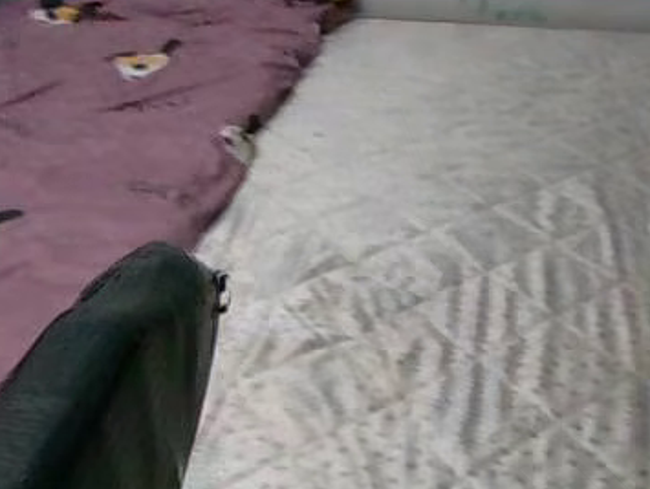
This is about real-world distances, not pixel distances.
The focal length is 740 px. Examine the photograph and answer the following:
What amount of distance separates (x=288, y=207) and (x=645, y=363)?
16.89 inches

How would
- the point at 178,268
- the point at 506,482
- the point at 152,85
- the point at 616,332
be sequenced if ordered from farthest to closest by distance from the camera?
the point at 152,85, the point at 616,332, the point at 506,482, the point at 178,268

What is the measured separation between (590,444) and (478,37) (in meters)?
0.907

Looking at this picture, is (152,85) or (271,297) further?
(152,85)

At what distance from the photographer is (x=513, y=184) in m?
0.878

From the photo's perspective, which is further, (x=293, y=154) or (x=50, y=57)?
(x=50, y=57)

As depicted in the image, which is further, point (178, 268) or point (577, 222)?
point (577, 222)

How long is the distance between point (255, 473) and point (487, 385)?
20.3 centimetres

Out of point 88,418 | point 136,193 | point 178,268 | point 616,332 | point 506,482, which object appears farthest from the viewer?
point 136,193

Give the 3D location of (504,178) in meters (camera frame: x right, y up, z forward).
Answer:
(0.219, 0.080, 0.888)

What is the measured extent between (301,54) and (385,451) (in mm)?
791

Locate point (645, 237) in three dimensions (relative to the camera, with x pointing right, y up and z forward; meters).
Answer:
(0.348, 0.008, 0.774)

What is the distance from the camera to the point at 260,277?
0.758 meters

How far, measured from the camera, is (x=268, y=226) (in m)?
0.836

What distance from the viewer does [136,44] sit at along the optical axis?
1.229m

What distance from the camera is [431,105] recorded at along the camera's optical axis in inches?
42.09

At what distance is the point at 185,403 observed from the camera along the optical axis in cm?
9.1

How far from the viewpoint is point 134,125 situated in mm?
1003

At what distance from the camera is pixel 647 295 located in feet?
2.278

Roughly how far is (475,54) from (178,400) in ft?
4.009

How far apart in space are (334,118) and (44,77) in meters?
0.441

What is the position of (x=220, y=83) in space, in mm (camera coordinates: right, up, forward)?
(-147, 230, 1087)

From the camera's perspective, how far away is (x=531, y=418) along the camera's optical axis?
0.579 meters
